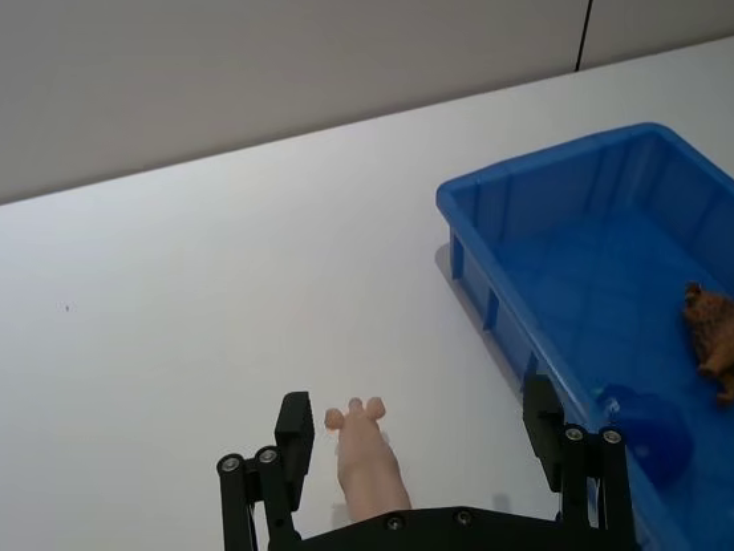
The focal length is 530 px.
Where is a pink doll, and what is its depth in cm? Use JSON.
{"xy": [370, 469], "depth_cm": 23.0}
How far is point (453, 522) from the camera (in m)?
0.125
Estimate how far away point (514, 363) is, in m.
0.307
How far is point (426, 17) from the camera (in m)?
0.464
